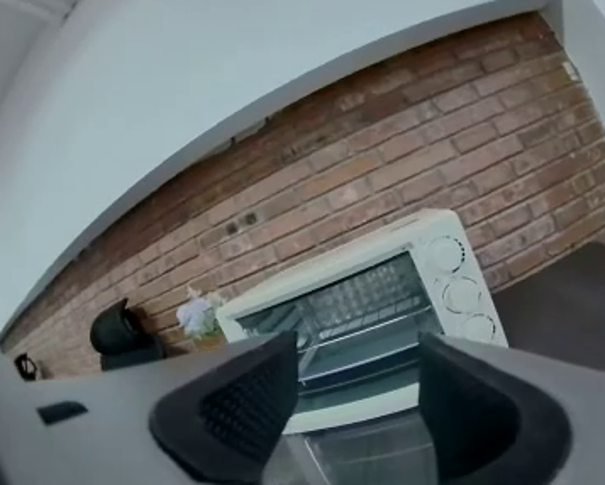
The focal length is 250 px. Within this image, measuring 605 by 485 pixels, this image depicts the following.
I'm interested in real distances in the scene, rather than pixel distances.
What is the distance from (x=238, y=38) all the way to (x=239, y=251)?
585mm

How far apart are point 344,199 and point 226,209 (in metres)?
0.357

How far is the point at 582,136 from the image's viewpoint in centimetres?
39.2

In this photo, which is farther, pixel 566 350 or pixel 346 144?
pixel 346 144

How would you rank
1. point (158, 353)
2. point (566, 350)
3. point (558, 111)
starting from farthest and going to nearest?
point (158, 353) > point (558, 111) > point (566, 350)

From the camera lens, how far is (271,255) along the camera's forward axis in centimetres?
72.8

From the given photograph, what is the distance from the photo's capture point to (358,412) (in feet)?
1.216

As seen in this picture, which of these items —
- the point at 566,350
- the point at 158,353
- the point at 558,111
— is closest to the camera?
the point at 566,350

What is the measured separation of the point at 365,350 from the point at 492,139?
58.1cm

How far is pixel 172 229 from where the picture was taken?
0.847 m

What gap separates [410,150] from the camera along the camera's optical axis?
1.866 ft

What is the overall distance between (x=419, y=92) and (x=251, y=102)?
0.425 meters

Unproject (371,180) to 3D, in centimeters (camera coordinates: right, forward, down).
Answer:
(17.2, 61.2, -15.5)

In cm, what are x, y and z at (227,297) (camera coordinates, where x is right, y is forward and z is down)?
(-23.0, 79.5, 16.9)

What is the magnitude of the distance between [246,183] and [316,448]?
0.644m

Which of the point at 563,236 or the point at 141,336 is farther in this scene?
the point at 141,336

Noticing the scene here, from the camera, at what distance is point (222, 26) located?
1.840 ft

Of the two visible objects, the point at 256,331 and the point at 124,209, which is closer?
the point at 256,331

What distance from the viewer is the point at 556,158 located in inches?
17.02

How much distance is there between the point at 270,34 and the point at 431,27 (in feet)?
1.291

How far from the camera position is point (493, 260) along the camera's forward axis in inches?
20.72

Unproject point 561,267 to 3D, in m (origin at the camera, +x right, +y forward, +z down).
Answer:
(0.598, 0.416, 0.079)

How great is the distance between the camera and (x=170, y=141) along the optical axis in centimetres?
64.5
